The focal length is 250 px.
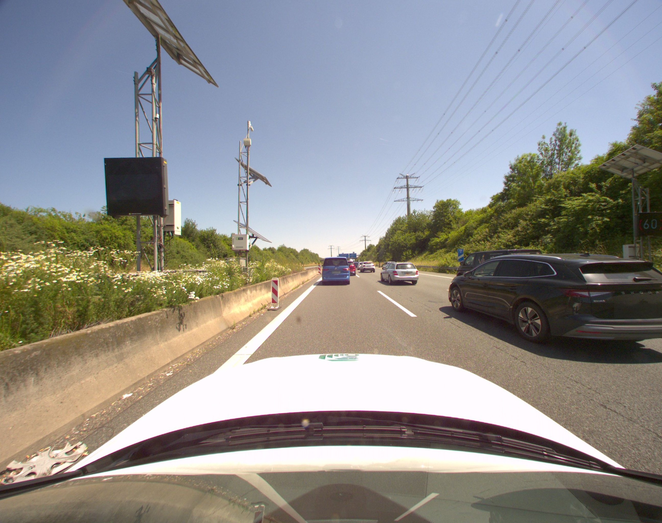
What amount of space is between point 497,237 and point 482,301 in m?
25.6

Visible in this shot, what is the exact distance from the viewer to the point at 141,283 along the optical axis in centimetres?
376

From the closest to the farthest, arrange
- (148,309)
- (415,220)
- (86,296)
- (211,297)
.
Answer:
(86,296) < (148,309) < (211,297) < (415,220)

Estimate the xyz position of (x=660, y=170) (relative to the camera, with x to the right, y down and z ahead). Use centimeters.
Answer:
(1879, -509, 1434)

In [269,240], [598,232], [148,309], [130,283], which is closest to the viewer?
[130,283]

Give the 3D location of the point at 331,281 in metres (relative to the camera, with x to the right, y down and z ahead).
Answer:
(-0.28, 1.42, 16.82)

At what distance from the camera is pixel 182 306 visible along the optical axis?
431 centimetres

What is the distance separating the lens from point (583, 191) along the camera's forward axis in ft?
68.3

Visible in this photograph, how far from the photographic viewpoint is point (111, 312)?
336 centimetres

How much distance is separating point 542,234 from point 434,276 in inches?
363

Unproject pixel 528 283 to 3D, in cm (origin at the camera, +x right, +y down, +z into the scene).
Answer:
(359, 43, 460)

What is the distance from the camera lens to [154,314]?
3.63m

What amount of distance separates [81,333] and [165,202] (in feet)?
9.92

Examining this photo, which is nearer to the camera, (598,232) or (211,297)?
(211,297)

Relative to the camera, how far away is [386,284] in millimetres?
15901

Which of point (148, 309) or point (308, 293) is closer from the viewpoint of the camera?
point (148, 309)

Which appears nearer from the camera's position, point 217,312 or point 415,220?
point 217,312

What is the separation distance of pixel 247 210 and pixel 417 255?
168 feet

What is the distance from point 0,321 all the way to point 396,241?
67075mm

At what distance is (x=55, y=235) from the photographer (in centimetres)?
2433

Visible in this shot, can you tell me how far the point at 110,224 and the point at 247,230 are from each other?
32.4m

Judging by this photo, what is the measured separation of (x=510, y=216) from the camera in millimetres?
26748

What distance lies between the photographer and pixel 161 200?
4890 millimetres
